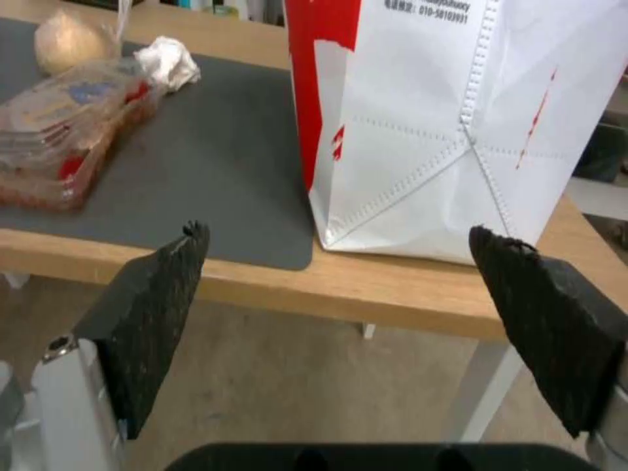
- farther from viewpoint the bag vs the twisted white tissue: the twisted white tissue
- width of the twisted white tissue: 6.7 cm
